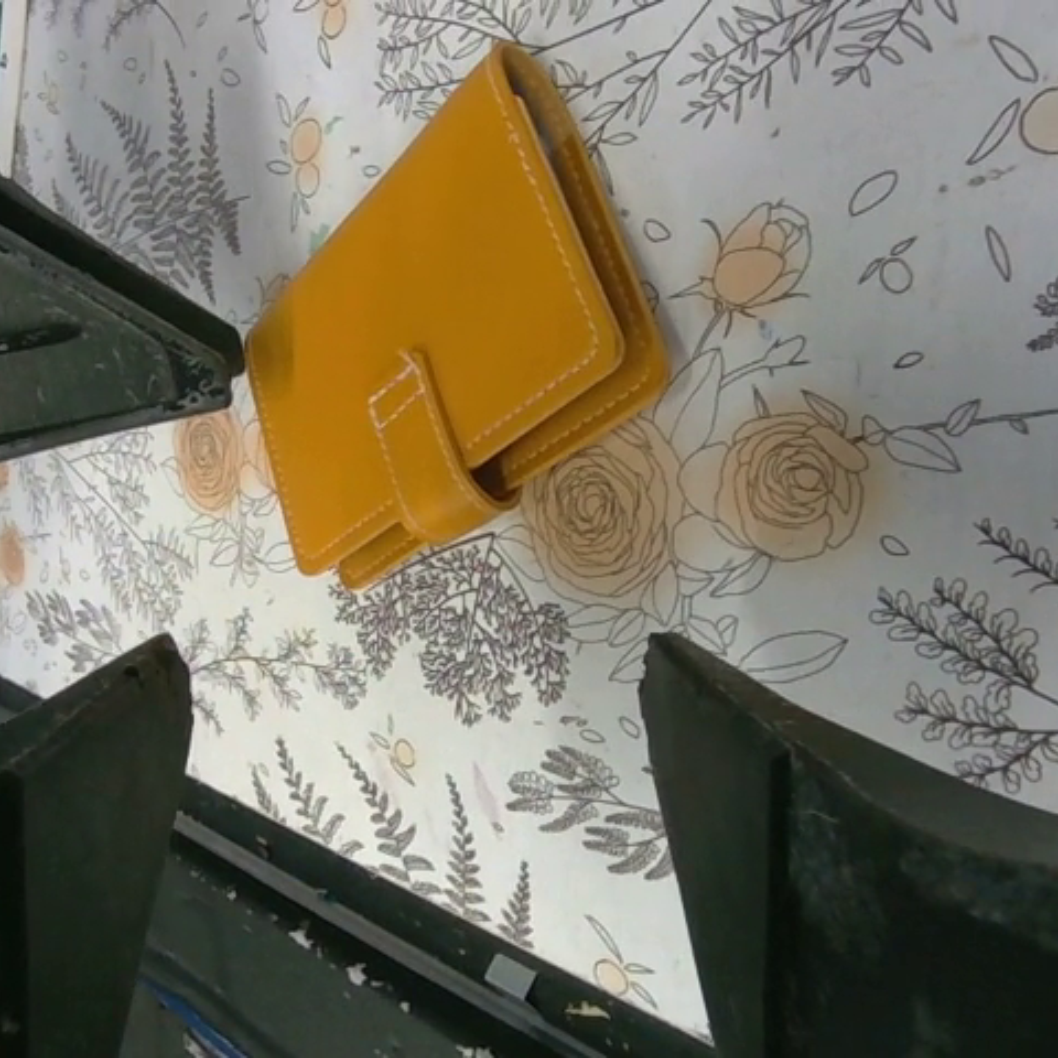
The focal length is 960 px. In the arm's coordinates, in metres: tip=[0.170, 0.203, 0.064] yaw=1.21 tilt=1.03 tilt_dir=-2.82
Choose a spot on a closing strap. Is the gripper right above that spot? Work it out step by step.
Closing strap: at (441, 497)
Spot straight below the gripper: (640, 599)
Offset right in the image ≈ -0.032 m
Offset up in the image ≈ 0.020 m
Image right, in the arm's axes = (cos(yaw), sin(yaw)) = (cos(1.21), sin(1.21)) = (0.353, 0.936)
Image up, in the arm's axes = (-sin(yaw), cos(yaw)) = (-0.936, 0.353)
Move = offset right × image right + offset up × image up = -0.032 × (0.353, 0.936) + 0.020 × (-0.936, 0.353) = (-0.030, -0.023) m
New position = tip + move = (0.170, 0.203) + (-0.030, -0.023) = (0.140, 0.180) m
Length of the move = √((-0.030)² + (-0.023)²) = 0.038 m
Lined up (within 0.02 m)? 0.038 ≥ 0.02, so no
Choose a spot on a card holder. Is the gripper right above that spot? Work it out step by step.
Card holder: at (455, 353)
Spot straight below the gripper: (640, 599)
Offset right in the image ≈ -0.032 m
Offset up in the image ≈ 0.049 m
Image right, in the arm's axes = (cos(yaw), sin(yaw)) = (cos(1.21), sin(1.21)) = (0.353, 0.936)
Image up, in the arm's axes = (-sin(yaw), cos(yaw)) = (-0.936, 0.353)
Move = offset right × image right + offset up × image up = -0.032 × (0.353, 0.936) + 0.049 × (-0.936, 0.353) = (-0.057, -0.013) m
New position = tip + move = (0.170, 0.203) + (-0.057, -0.013) = (0.113, 0.190) m
Length of the move = √((-0.057)² + (-0.013)²) = 0.058 m
Lined up (within 0.02 m)? 0.058 ≥ 0.02, so no
